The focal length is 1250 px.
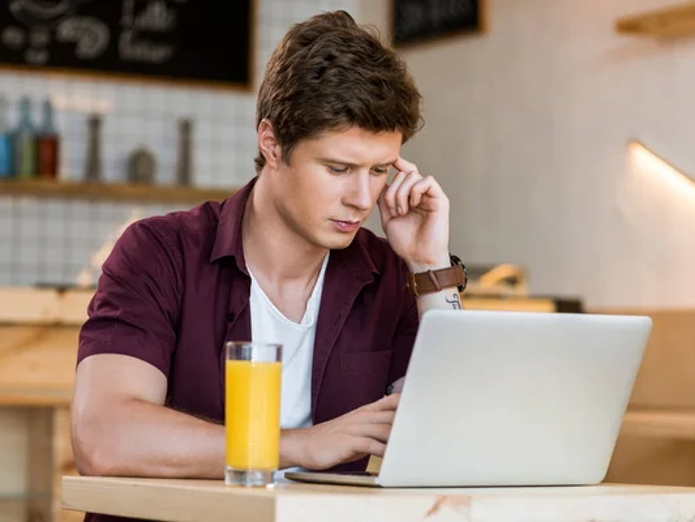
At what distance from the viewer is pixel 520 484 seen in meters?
1.36

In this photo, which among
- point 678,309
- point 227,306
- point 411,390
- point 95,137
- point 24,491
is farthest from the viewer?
point 95,137

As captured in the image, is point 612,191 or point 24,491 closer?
point 24,491

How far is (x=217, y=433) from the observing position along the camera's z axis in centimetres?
139

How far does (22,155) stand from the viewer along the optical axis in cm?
475

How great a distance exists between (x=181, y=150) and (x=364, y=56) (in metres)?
3.44

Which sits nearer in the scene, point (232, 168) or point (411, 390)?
point (411, 390)

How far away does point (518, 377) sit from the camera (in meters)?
1.29

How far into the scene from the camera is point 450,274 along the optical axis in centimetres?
178

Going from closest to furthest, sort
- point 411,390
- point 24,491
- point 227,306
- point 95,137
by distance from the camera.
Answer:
point 411,390 → point 227,306 → point 24,491 → point 95,137

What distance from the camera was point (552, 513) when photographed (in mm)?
1218

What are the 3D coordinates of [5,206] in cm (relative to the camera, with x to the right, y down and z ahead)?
(-134, -21, 490)

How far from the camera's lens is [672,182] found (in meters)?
3.68

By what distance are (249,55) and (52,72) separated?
2.68 feet

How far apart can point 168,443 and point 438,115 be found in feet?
11.4

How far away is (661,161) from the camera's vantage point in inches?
145

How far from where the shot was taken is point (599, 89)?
3.98 m

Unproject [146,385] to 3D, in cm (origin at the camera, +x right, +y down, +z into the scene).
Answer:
(-25, 16, 156)

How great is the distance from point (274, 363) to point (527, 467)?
0.31 metres

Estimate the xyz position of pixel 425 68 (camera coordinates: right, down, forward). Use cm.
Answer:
(30, -74, 480)

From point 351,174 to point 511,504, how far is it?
0.61m

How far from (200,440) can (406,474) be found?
10.1 inches

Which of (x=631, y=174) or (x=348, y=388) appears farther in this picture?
(x=631, y=174)
